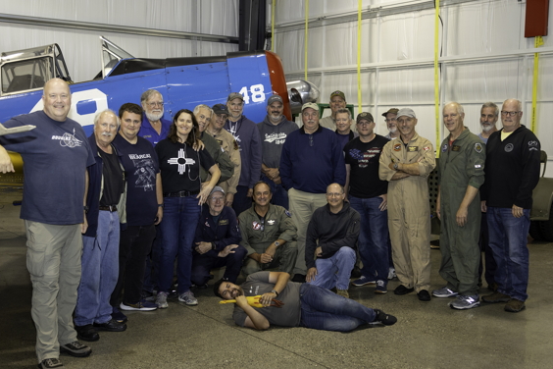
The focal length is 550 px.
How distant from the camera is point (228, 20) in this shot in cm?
1691

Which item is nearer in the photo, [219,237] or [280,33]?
[219,237]

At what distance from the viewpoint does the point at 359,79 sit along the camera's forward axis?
13.8m

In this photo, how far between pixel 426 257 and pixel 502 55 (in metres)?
7.25

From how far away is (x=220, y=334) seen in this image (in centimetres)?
410

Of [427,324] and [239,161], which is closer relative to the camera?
[427,324]

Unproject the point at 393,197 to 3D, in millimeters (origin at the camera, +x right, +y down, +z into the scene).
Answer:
(1100, 124, 5222)

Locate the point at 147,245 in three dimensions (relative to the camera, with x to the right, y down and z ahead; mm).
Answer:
(-1040, 494, 4451)

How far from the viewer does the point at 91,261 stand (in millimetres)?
3913

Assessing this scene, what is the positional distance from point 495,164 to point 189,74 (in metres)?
3.77

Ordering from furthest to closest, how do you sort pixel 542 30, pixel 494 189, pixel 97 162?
pixel 542 30, pixel 494 189, pixel 97 162

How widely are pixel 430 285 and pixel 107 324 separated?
3209mm

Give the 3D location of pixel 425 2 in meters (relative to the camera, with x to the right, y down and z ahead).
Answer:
(3.36, -4.11, 12.51)

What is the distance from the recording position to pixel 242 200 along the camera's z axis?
598cm

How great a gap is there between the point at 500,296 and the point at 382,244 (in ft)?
3.69

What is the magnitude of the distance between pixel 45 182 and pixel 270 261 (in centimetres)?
250

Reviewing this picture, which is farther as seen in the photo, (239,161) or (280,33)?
(280,33)

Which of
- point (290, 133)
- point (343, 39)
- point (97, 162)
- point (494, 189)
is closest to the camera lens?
point (97, 162)

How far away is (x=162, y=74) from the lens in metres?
6.75

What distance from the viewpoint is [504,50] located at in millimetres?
10920

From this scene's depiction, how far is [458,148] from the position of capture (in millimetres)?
4944

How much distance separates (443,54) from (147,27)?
832cm

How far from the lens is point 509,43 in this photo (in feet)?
35.9
